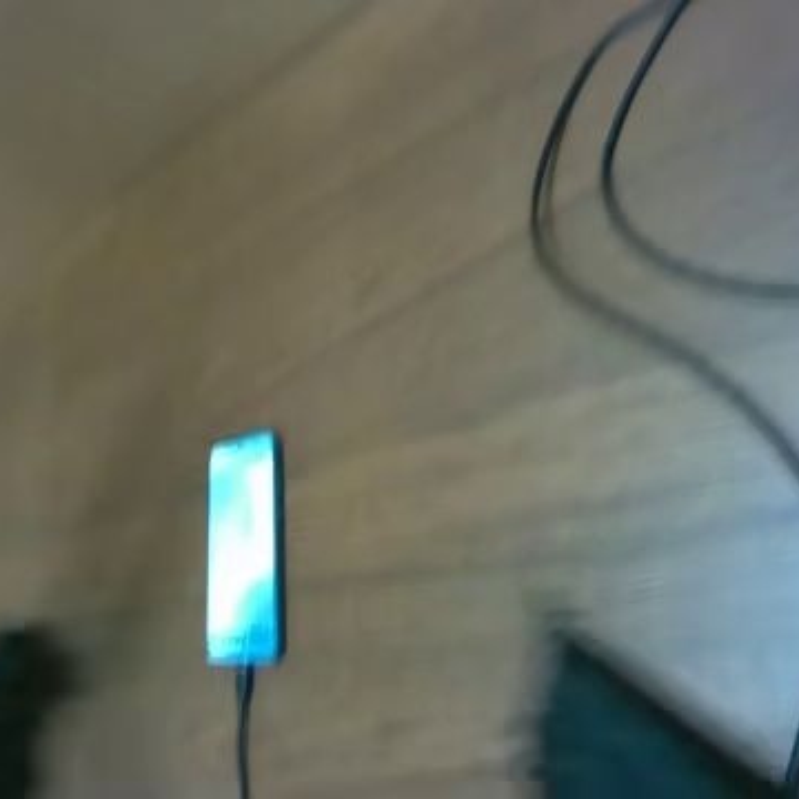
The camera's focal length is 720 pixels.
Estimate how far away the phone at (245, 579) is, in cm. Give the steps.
Real size ≈ 16.5 cm
Edge pixels: (245, 433), (245, 664)
Size in the image = 664 − 433 = 231 px
Distance = focal length × real size ÷ size in the image = 720 × 16.5 ÷ 231 = 51.4 cm
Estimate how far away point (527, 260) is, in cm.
42.4
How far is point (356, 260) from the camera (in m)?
0.52
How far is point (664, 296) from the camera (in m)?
0.36
